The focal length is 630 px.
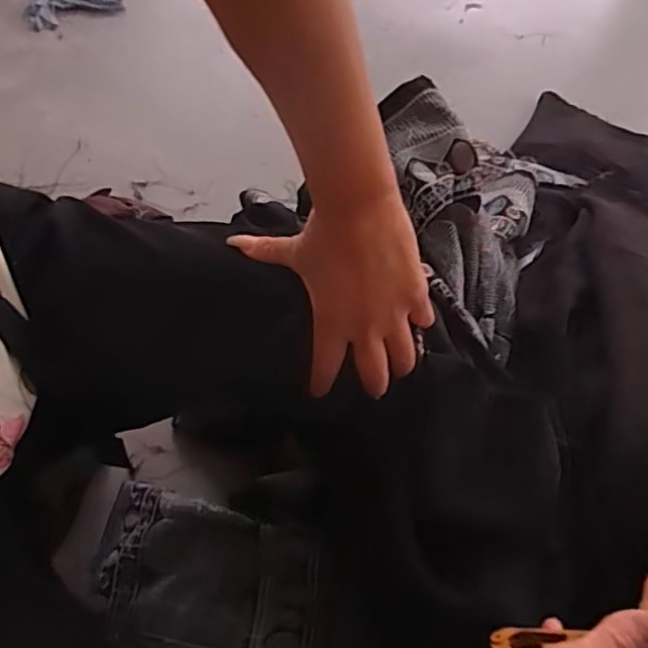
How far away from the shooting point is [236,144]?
104.9 centimetres

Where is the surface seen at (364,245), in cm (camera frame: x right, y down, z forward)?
(2.3, -4.6, 36.7)

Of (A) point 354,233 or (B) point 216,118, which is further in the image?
(B) point 216,118

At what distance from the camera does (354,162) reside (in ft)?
1.091

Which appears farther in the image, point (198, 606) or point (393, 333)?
point (198, 606)

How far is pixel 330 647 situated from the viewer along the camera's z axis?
58.7cm

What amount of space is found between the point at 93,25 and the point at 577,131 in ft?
2.916

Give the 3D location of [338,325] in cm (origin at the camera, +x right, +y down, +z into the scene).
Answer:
(0.8, 0.0, 39.6)

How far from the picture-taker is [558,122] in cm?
111.2

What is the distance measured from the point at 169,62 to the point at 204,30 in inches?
3.62

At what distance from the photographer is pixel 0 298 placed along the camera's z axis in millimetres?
433

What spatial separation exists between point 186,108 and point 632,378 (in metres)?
0.849

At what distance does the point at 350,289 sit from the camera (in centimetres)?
38.2

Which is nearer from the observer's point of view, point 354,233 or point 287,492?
point 354,233

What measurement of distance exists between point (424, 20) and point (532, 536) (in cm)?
108.8

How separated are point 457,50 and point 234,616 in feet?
3.582

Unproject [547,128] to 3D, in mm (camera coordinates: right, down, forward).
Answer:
(383, -339, 1100)

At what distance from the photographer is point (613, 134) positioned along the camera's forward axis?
108.4 cm

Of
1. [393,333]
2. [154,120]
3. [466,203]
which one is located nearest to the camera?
[393,333]

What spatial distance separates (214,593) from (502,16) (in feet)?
3.741

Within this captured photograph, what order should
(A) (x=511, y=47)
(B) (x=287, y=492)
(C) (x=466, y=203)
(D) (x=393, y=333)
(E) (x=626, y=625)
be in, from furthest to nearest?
(A) (x=511, y=47) > (B) (x=287, y=492) > (C) (x=466, y=203) > (D) (x=393, y=333) > (E) (x=626, y=625)

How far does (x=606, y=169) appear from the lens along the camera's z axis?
1.032m

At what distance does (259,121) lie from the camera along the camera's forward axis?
3.481 feet
